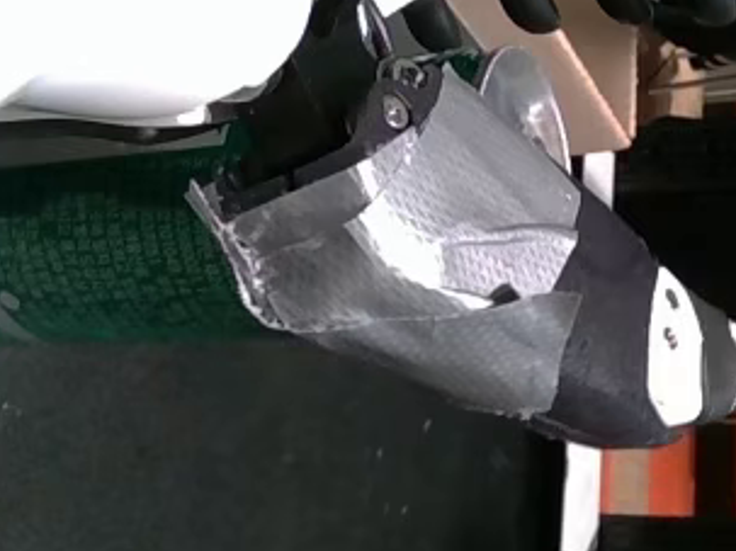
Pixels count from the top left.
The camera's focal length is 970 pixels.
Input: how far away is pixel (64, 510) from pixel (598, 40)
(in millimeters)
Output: Roughly 267 millimeters
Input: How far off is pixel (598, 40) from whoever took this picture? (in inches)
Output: Roughly 15.5 inches
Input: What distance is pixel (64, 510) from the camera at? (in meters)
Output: Roughly 0.263 meters
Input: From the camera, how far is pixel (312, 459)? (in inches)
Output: Roughly 13.9 inches
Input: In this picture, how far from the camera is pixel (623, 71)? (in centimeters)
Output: Roughly 38.8 centimeters
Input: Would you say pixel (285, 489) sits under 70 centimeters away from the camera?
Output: Yes
